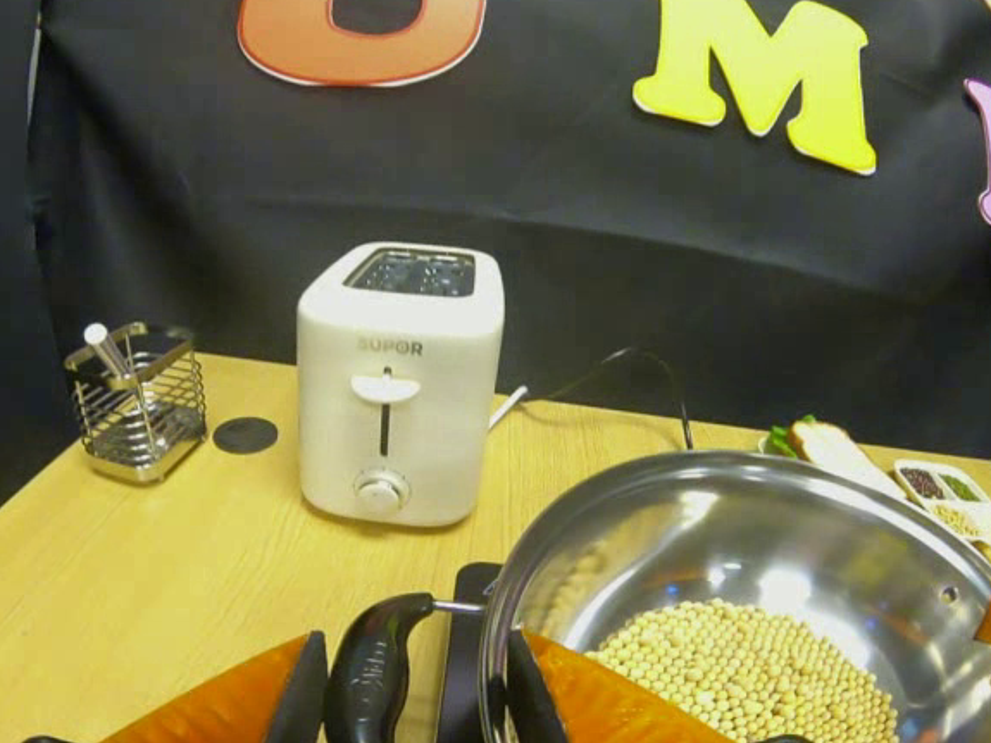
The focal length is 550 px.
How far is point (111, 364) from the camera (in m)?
0.30
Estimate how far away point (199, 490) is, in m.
0.36
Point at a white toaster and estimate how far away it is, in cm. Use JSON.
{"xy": [404, 309], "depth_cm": 29.4}
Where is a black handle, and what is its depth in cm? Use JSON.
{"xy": [364, 697], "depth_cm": 12.2}
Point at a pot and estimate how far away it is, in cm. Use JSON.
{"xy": [709, 524], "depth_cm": 24.5}
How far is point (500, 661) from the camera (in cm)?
13.8
